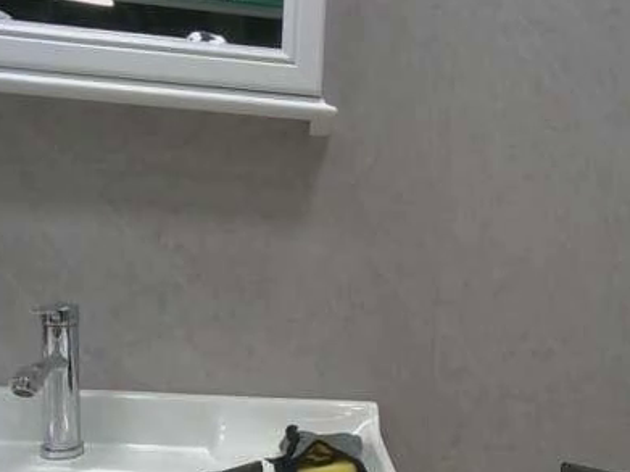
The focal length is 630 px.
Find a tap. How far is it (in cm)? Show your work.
Location: (52, 377)
Endpoints: (42, 307), (48, 458)
Apparent size = sqrt((48 - 42)^2 + (458 - 307)^2) = 151 px
Real size ≈ 18.6 cm
Distance = focal length * real size / apparent size = 630 * 18.6 / 151 = 77.6 cm
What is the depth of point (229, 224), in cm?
82.9
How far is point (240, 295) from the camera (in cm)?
84.2
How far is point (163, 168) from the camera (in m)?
0.811
